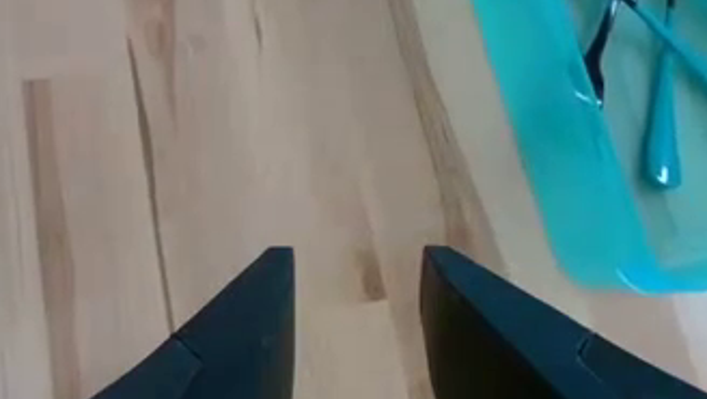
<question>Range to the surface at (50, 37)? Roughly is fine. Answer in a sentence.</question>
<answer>It's roughly 28 centimetres from the lens.</answer>
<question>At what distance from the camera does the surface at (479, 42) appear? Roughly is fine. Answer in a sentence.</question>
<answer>The surface at (479, 42) sits about 33 centimetres away.</answer>
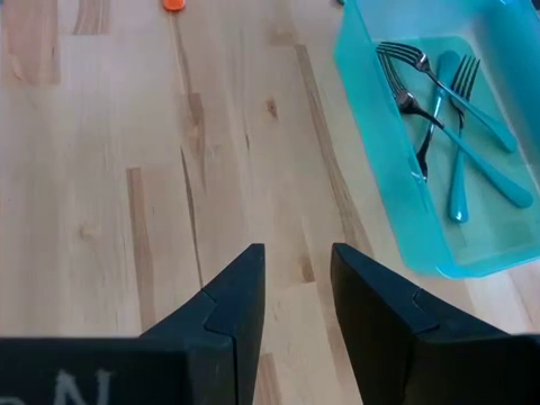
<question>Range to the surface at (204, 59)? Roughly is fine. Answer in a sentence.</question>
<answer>It's roughly 33 centimetres from the lens.</answer>
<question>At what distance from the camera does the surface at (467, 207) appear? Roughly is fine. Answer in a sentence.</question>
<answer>The surface at (467, 207) sits about 33 centimetres away.</answer>
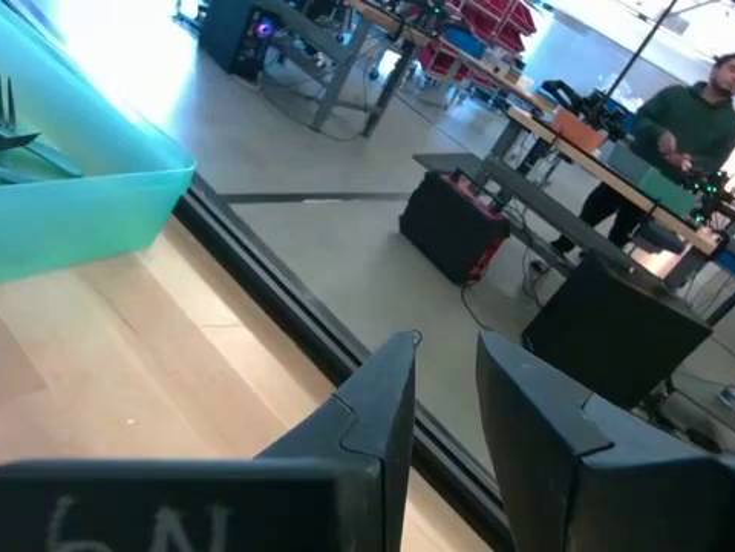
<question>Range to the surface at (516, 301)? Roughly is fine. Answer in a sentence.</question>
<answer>It's roughly 270 centimetres from the lens.</answer>
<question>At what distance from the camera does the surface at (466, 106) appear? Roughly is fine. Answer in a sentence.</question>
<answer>The surface at (466, 106) sits about 557 centimetres away.</answer>
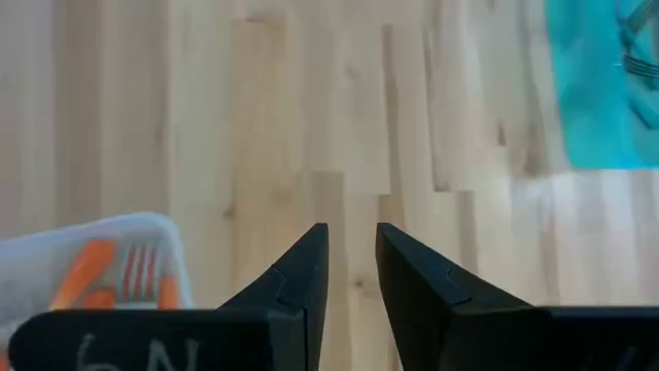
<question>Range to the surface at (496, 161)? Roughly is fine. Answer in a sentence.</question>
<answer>It's roughly 33 centimetres from the lens.</answer>
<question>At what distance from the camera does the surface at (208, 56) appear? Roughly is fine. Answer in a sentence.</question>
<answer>The surface at (208, 56) sits about 26 centimetres away.</answer>
